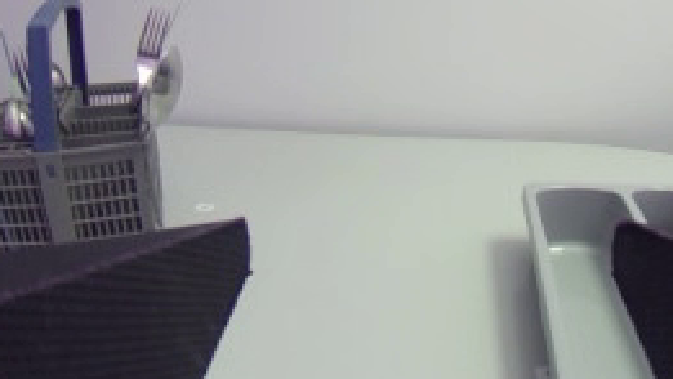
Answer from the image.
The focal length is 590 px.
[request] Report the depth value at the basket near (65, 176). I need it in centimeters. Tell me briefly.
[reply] Depth: 39.5 cm.
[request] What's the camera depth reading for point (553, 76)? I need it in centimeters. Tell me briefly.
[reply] Around 75.5 cm.
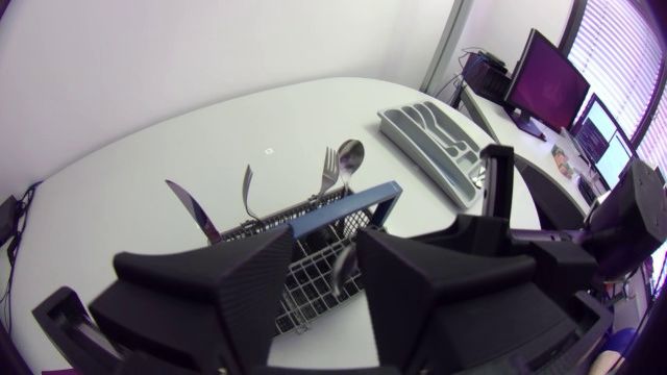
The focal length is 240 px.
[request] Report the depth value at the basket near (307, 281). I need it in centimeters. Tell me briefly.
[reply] Depth: 25.4 cm.
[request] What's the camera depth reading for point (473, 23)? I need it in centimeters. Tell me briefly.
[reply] Around 119.8 cm.
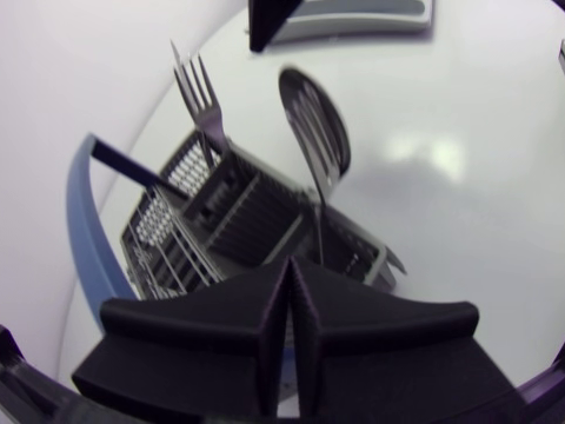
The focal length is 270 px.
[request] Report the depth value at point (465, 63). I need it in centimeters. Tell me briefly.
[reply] Depth: 25.3 cm.
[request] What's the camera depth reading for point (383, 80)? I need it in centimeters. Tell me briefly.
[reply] Around 30.8 cm.
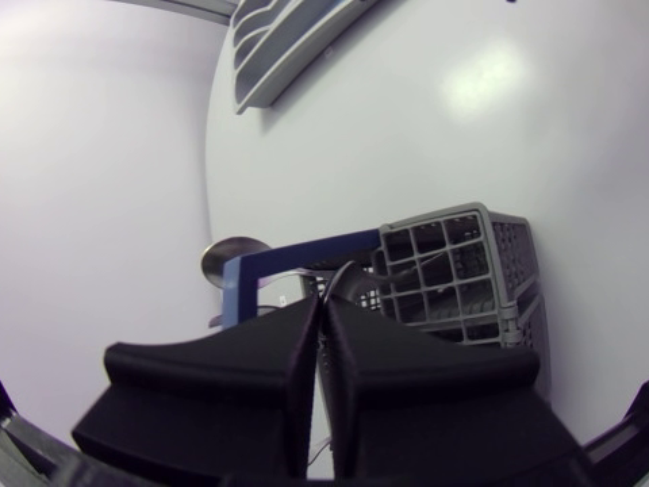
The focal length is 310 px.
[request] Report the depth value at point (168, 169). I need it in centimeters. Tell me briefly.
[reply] Depth: 69.3 cm.
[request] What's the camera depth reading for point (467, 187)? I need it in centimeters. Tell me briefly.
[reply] Around 24.7 cm.
